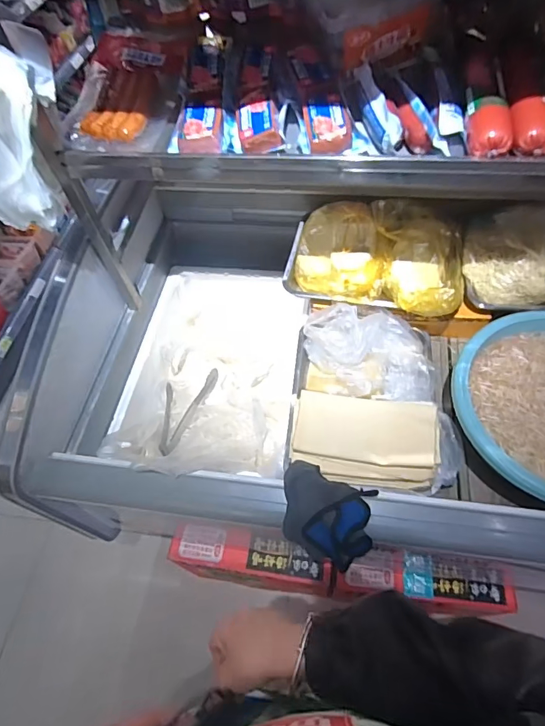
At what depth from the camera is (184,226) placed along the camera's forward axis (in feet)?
3.96

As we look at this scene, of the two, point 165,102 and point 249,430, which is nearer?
point 165,102

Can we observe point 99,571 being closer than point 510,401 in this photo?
No

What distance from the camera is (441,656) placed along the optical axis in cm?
33.4

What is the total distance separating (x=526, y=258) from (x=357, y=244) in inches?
13.55

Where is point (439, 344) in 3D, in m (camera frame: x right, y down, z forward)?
(0.385, -0.042, 0.998)

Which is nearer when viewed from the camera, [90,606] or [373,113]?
[373,113]

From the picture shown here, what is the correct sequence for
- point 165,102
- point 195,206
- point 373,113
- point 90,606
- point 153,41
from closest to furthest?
1. point 373,113
2. point 165,102
3. point 153,41
4. point 195,206
5. point 90,606

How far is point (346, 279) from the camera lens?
35.76 inches

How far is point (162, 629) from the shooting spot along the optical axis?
1.29 meters

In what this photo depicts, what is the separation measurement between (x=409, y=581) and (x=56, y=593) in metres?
1.07

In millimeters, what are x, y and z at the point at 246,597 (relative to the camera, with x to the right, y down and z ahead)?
(-73, 683, 1280)

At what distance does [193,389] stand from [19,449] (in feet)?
1.54

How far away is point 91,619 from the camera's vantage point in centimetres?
135.3

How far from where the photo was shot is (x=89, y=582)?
1382 millimetres

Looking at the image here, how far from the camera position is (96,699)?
1.25 metres

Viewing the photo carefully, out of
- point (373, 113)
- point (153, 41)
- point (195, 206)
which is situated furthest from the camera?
point (195, 206)

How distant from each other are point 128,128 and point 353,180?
1.318 feet

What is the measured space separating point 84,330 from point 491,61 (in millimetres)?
853

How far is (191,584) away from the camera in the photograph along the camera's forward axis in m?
1.33

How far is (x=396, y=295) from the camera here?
0.89 metres

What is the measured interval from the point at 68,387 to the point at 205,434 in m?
0.29

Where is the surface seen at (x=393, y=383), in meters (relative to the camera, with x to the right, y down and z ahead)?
(0.249, 0.043, 0.893)
